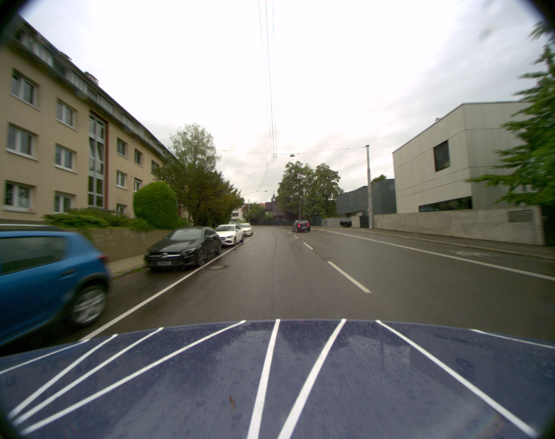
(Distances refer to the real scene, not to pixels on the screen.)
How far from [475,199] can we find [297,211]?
32.7 m

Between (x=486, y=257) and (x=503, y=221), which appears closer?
(x=486, y=257)

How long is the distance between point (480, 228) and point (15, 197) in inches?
883

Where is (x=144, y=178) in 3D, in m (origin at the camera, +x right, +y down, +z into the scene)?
(-13.41, -4.32, 19.45)

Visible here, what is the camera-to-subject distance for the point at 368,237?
48.0 ft

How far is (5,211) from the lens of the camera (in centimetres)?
914

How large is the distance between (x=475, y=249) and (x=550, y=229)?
202 centimetres

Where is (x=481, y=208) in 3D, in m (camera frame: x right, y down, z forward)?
(11.59, -0.74, 11.14)

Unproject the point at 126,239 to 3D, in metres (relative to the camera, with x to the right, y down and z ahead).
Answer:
(-6.51, 0.78, 8.33)

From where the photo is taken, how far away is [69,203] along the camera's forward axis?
12271 mm

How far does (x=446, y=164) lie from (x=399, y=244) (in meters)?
7.12

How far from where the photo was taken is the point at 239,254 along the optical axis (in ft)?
33.0

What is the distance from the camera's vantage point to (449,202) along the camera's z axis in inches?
498

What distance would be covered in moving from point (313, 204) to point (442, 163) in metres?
27.3

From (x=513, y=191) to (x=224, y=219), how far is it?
81.8 ft

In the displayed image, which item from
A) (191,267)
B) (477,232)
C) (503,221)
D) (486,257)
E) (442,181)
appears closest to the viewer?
(191,267)

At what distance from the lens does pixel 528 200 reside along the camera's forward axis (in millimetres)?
8594

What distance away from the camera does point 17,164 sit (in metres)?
9.46

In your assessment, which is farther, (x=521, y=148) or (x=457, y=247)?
(x=521, y=148)

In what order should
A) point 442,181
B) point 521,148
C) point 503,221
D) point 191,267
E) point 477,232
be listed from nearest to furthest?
point 191,267
point 503,221
point 477,232
point 521,148
point 442,181

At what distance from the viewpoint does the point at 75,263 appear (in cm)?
301

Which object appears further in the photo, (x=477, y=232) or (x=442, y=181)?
(x=442, y=181)

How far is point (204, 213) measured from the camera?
853 inches
